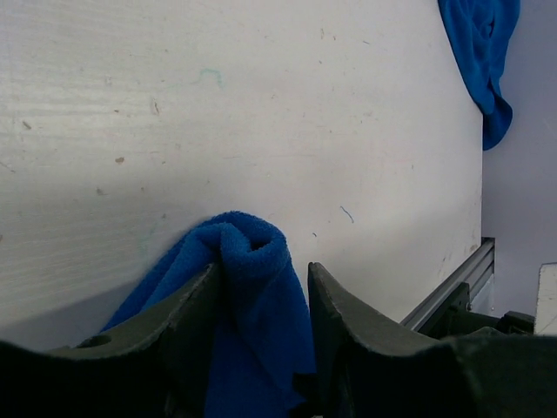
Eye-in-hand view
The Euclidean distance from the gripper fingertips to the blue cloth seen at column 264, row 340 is 2.0 inches.
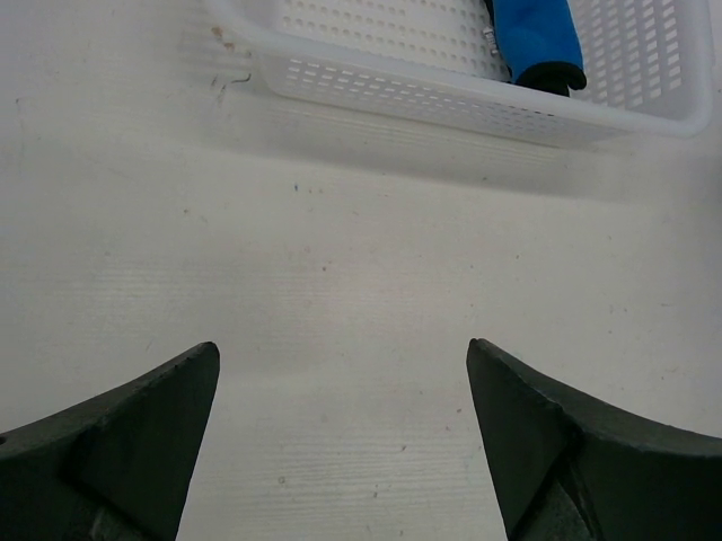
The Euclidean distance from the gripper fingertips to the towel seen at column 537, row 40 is 12.4 inches.
